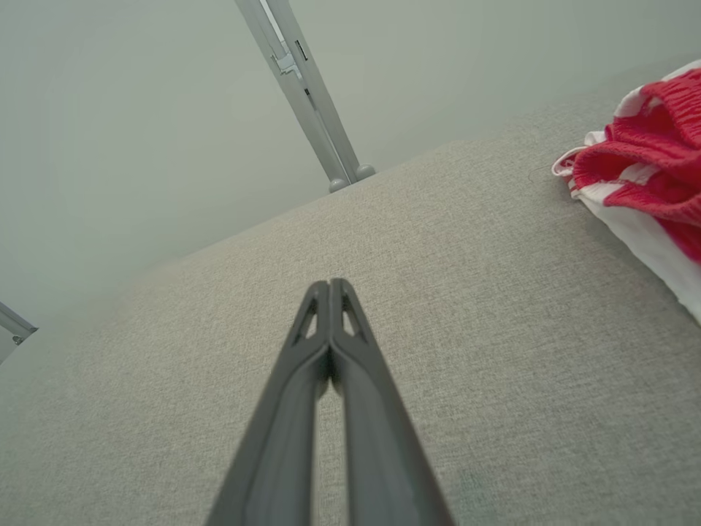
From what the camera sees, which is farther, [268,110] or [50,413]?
[268,110]

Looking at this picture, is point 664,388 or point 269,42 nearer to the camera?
point 664,388

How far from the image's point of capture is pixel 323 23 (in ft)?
1.840

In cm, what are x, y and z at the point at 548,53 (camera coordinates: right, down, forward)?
(30.4, -32.3, 57.1)

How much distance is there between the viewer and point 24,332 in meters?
0.896

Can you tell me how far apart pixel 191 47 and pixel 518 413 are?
664 mm

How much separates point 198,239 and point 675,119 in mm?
784

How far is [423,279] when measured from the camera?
0.252 metres

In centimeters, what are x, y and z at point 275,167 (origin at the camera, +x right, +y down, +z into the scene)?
(-15.0, -19.0, 70.5)

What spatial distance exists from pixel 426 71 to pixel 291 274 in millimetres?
464

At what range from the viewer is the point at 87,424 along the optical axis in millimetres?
286

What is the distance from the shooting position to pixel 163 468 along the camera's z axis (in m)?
0.223

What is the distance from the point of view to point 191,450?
225 mm

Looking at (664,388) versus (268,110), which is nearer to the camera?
(664,388)

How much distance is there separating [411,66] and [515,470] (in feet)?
1.975

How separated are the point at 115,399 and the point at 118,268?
0.632 meters

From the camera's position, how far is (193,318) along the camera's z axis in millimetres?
335

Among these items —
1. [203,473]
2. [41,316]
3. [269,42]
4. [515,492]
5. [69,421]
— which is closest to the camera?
[515,492]

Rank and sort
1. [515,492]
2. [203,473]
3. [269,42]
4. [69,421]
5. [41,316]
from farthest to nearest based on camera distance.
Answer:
[41,316]
[269,42]
[69,421]
[203,473]
[515,492]

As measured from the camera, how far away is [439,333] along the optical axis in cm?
21.7

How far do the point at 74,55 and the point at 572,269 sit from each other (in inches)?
29.68

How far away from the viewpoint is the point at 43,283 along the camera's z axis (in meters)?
0.819

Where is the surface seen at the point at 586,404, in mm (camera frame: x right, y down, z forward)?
(104, 62, 166)
